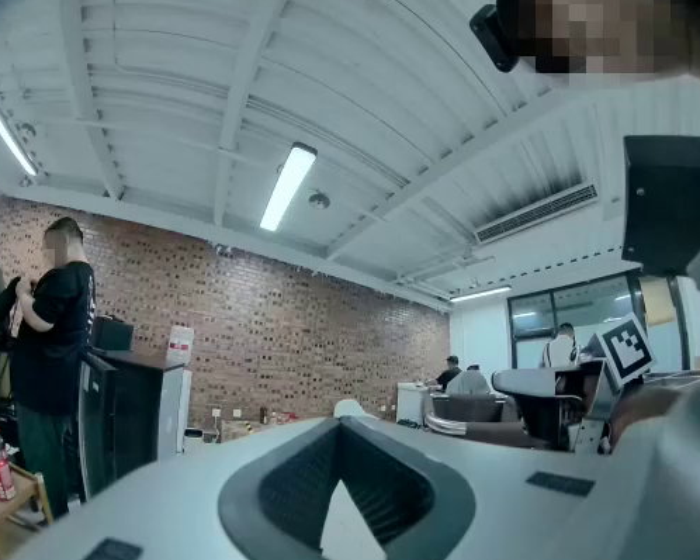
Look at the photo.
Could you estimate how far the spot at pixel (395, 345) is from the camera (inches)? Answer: 173.8
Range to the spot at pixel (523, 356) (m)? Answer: 4.295
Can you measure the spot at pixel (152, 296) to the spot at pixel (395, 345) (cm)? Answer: 452.6
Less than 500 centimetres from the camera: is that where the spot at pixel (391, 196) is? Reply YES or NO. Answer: YES
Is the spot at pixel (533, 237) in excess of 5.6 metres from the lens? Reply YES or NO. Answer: NO
